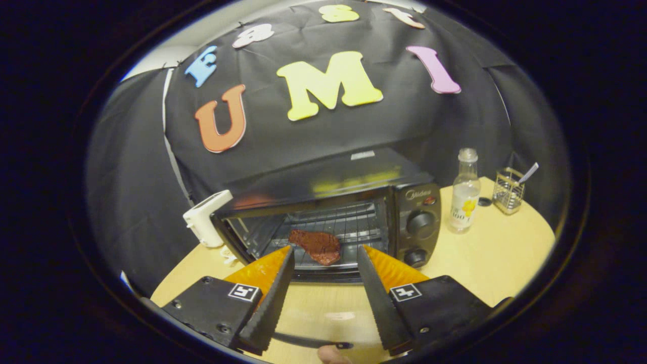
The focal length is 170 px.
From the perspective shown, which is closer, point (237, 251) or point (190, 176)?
point (237, 251)

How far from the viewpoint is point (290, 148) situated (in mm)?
558

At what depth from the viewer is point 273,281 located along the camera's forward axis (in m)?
0.09

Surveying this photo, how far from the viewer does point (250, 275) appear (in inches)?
3.50

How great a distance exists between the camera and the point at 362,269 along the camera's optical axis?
4.69 inches

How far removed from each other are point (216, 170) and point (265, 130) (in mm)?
329

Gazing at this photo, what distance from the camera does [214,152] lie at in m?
0.60

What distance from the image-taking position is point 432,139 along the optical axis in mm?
481

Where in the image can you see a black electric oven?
[323, 212]

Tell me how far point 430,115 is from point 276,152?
1.962 feet

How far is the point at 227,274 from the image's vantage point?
352mm

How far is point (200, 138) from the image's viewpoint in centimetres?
58.8

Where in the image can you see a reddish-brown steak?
[315, 246]

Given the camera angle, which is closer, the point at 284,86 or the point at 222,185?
the point at 284,86

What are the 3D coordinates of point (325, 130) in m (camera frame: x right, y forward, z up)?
(0.005, 0.524, 0.211)

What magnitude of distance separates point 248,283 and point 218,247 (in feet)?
2.11

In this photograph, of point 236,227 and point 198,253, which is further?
point 198,253

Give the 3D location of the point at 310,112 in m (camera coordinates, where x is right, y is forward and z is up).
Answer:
(-0.049, 0.510, 0.284)

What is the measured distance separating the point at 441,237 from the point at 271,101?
708 millimetres
